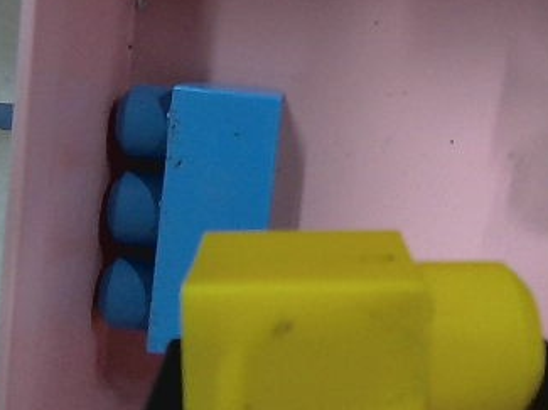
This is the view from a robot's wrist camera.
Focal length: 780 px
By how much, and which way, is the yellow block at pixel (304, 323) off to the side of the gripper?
About 1.2 centimeters left.
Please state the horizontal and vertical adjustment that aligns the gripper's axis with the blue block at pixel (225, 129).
It's 4.1 centimeters left and 3.1 centimeters up.
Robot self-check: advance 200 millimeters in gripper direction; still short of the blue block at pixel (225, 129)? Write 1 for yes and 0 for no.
0
